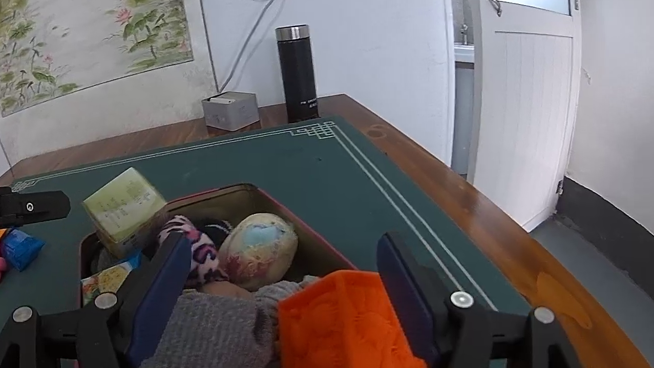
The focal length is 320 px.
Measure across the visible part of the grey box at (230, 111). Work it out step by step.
Real span ≈ 12.0 cm
Edge pixels: (204, 116), (257, 106)
Apparent span = √((257 − 204)² + (116 − 106)²) = 54 px
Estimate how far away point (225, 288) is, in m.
0.188
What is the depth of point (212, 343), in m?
0.109
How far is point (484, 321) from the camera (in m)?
0.059
